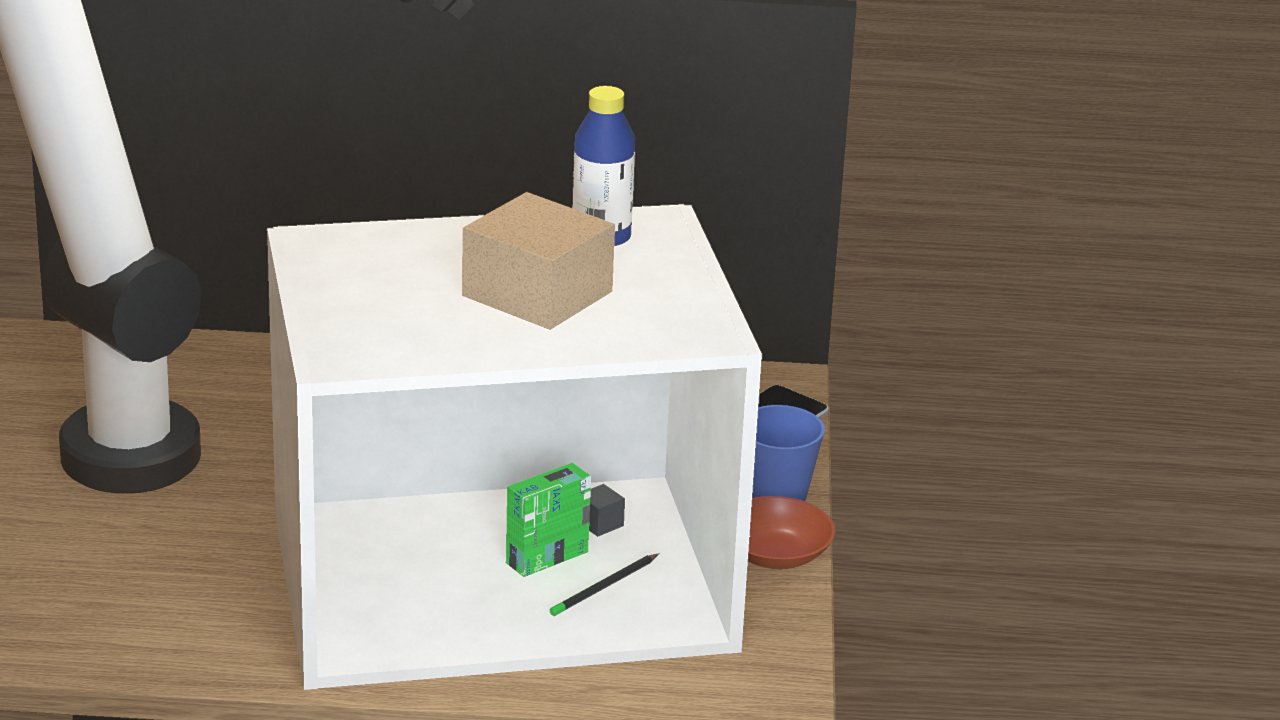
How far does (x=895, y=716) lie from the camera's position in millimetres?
3994

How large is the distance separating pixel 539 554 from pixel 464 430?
0.160 metres

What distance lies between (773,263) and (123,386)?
0.824 m

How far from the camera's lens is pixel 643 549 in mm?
2674

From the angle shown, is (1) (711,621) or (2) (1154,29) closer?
(1) (711,621)

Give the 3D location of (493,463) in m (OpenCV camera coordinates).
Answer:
(-0.139, 0.098, 2.739)

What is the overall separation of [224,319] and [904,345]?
6.132ft

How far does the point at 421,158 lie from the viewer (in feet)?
10.434

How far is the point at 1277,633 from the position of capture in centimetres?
420.6

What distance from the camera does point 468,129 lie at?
316.0 cm

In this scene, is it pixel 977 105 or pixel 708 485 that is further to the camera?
pixel 977 105

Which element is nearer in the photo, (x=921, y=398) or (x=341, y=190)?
(x=341, y=190)

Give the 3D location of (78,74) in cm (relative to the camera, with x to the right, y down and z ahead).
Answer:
(-49.1, -24.9, 252.4)

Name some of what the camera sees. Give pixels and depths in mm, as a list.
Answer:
- box (537, 260): 2406 mm
- bowl (787, 532): 2720 mm

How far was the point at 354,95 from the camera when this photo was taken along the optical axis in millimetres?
3147

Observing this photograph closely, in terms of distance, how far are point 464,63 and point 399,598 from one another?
0.755m

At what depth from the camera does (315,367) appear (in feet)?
7.743

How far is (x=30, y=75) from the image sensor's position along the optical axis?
251.2 cm
